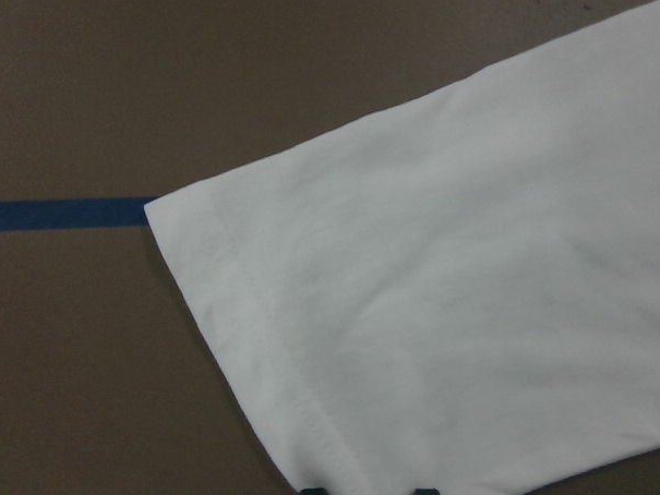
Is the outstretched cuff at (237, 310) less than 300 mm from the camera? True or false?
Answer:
True
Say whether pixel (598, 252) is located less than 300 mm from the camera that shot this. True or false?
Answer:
True
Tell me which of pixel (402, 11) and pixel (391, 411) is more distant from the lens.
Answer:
Pixel (402, 11)
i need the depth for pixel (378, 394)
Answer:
Roughly 160 mm
